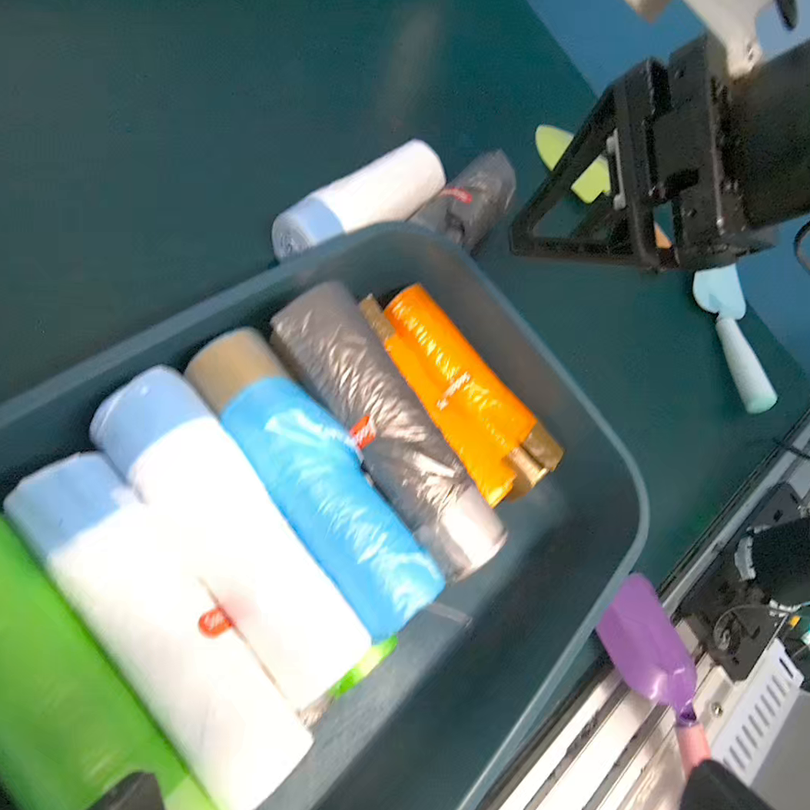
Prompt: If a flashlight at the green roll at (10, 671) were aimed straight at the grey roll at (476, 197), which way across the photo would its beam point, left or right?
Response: right

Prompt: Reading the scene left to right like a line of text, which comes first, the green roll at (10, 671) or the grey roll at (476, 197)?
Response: the green roll

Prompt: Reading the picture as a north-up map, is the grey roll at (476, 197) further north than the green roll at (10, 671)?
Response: yes

